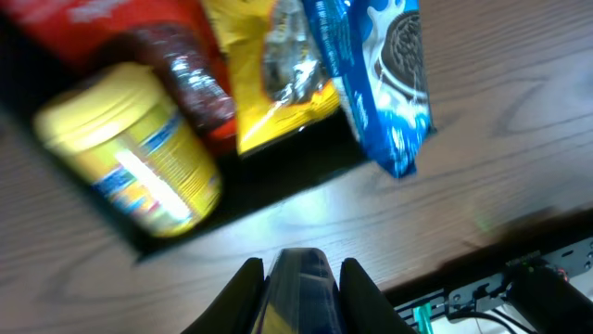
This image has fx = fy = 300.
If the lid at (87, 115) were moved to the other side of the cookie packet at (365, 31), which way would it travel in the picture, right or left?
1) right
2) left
1

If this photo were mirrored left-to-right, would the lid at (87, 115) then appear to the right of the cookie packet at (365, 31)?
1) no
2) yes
2

